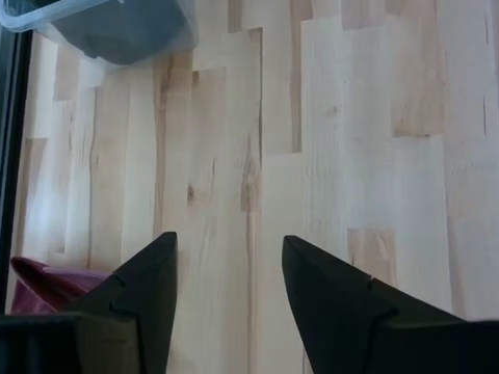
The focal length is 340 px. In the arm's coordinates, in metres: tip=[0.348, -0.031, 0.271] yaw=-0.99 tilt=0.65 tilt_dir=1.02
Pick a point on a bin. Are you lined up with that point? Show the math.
Bin: at (123, 31)
Spot straight below the gripper: (291, 264)
Error right in the image: about -0.162 m
Error up in the image: about 0.255 m
Image right, in the arm's axes = (cos(yaw), sin(yaw)) = (cos(-0.99), sin(-0.99)) = (0.549, -0.836)
Image up, in the arm's axes = (-sin(yaw), cos(yaw)) = (0.836, 0.549)
Move = error right * image right + error up * image up = -0.162 * (0.549, -0.836) + 0.255 * (0.836, 0.549) = (0.124, 0.275) m
New position = tip + move = (0.348, -0.031) + (0.124, 0.275) = (0.472, 0.244) m
Distance to move = sqrt(0.124^2 + 0.275^2) = 0.302 m
Lined up (within 0.02 m)? 0.302 >= 0.02, so no
